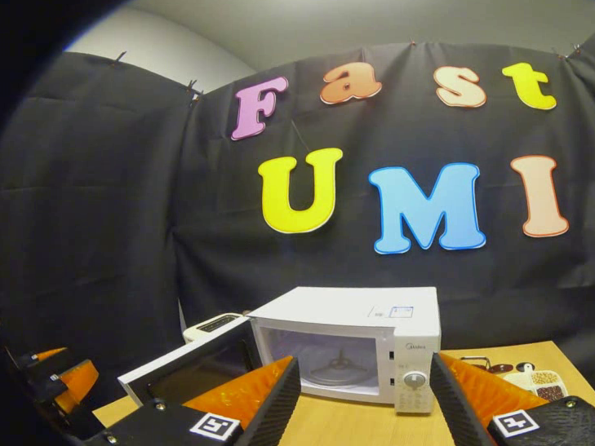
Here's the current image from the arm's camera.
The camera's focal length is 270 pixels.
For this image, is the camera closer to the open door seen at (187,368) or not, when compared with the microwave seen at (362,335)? yes
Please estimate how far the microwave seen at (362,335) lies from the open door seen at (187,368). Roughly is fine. From the microwave seen at (362,335) to the open door seen at (187,368) it is 34 cm.
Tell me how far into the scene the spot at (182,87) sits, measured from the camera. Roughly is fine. The spot at (182,87) appears at a camera distance of 124 cm.
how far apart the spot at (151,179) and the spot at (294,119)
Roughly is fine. A string stretched from the spot at (151,179) to the spot at (294,119) would measure 78 cm.
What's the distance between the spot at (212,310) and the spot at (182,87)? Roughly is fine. Straight-line distance, the spot at (212,310) to the spot at (182,87): 137 cm.
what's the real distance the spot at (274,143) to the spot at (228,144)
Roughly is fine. As the crow flies, the spot at (274,143) to the spot at (228,144) is 24 cm.
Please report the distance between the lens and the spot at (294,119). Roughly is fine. The distance between the camera and the spot at (294,119) comes out to 95 cm.
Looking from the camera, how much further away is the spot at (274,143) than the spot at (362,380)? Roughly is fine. Seen from the camera, the spot at (274,143) lies further off than the spot at (362,380) by about 49 cm.
